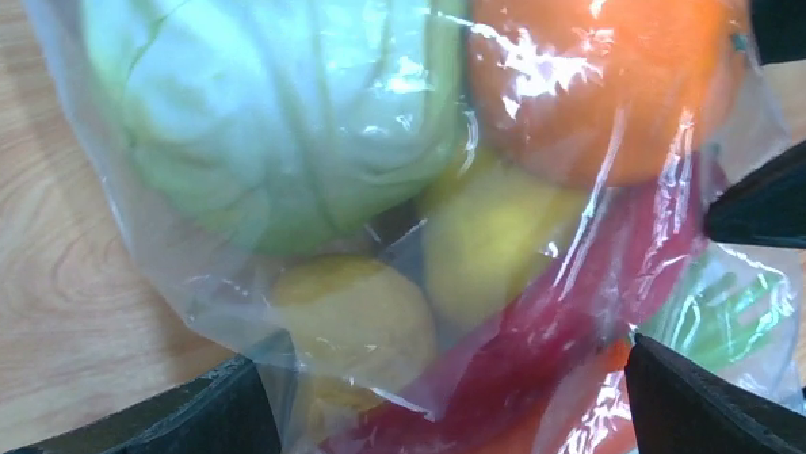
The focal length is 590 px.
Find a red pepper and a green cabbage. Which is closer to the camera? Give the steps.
Red pepper: pixel (606, 287), depth ≈ 14.3 cm
Green cabbage: pixel (275, 53), depth ≈ 11.9 cm
Compare the depths: 11.9 < 14.3
Closer: green cabbage
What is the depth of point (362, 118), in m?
0.12
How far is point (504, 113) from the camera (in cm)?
13.1
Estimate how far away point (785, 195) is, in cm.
14.5
